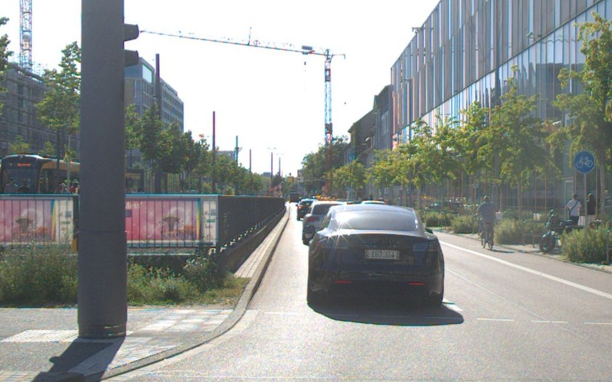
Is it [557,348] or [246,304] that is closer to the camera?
[557,348]

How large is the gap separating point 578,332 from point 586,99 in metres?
16.1

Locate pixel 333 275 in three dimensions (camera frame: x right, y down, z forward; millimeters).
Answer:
(361, 1058, 12467)

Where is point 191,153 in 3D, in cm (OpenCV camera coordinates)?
(-878, -276, 7503)

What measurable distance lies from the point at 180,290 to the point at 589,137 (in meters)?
14.1

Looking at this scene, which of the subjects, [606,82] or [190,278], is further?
[606,82]

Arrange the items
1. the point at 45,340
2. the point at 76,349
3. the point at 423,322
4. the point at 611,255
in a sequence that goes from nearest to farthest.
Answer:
the point at 76,349 < the point at 45,340 < the point at 423,322 < the point at 611,255

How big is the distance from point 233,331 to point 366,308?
3.28 m

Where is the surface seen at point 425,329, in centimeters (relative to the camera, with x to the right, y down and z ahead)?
(154, 171, 1223)

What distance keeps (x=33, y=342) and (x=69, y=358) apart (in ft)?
3.92

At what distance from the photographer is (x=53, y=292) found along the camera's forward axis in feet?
46.0

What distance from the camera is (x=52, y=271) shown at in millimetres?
14296

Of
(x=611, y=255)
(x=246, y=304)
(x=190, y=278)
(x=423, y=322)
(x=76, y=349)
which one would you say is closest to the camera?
(x=76, y=349)

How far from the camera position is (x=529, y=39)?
48227mm

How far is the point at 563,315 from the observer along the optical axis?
13.3m

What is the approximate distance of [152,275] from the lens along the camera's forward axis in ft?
50.0

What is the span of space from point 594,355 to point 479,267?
13842 millimetres

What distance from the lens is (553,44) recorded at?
145ft

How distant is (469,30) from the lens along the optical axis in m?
66.7

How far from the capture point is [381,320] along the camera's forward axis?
12.1 metres

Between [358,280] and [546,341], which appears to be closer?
[546,341]

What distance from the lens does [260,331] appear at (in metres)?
10.8

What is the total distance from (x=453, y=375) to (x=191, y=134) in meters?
68.5
